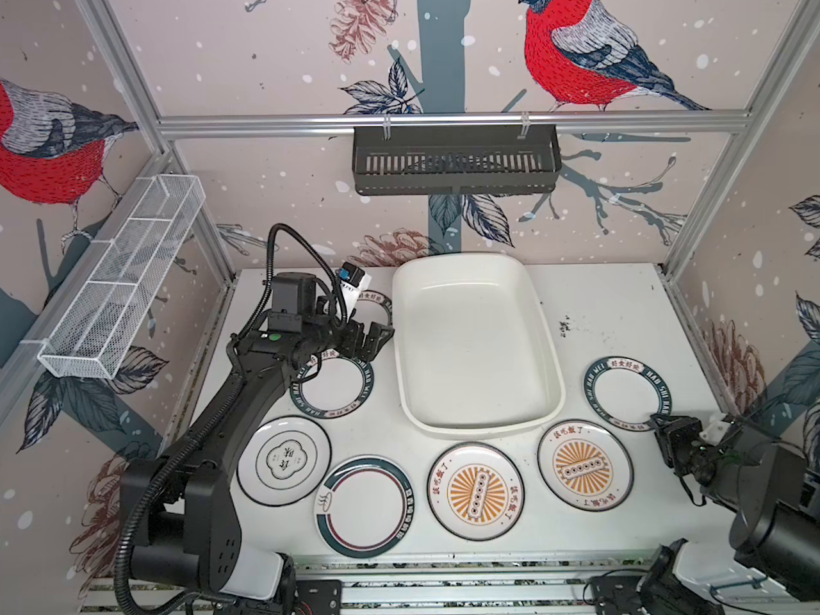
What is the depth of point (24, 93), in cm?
67.0
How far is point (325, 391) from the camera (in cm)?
100.0
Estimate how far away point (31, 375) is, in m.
0.618
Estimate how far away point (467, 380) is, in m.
1.014
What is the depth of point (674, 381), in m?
1.019
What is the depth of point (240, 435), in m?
0.509
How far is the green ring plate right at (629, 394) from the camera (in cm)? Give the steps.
Edge pixels: (586, 384), (672, 404)
Physical span ≈ 17.6 cm
Span in pixels = √((672 - 586)² + (404 - 384)²) = 88 px
Focal length ≈ 470 px
Depth = focal length × physical span / span in pixels = 470 × 17.6 / 88 = 94.0 cm
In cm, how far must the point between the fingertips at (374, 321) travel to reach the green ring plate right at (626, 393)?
56.3
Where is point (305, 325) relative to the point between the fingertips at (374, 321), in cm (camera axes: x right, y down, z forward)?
-8.7, 0.1, -15.2
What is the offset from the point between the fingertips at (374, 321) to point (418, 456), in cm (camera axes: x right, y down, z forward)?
8.0, 26.3, 5.2
